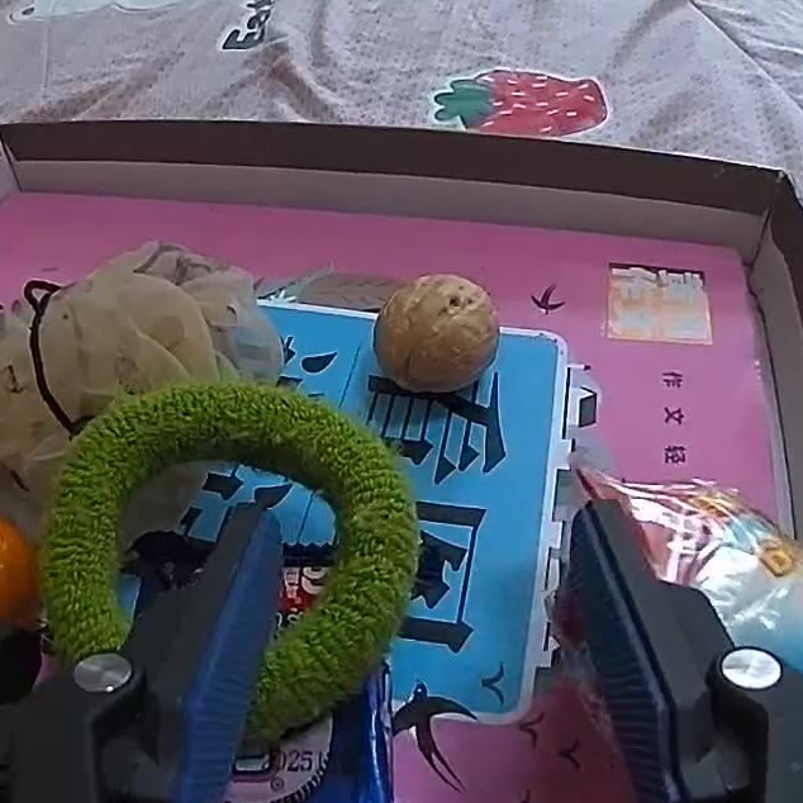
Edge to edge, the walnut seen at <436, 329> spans 3.2 centimeters.
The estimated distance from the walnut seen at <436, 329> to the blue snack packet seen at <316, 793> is 11.4 centimeters.
